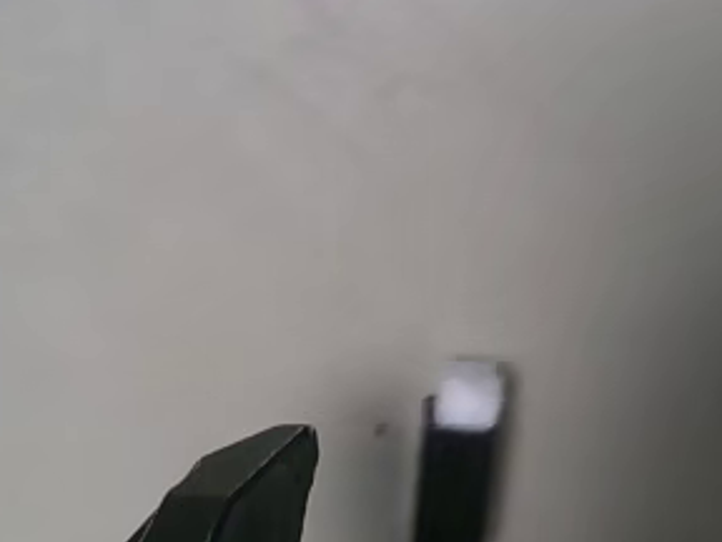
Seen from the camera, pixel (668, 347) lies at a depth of 14.4 cm.
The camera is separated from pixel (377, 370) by 14.8 cm.
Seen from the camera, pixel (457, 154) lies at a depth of 14.0 cm.
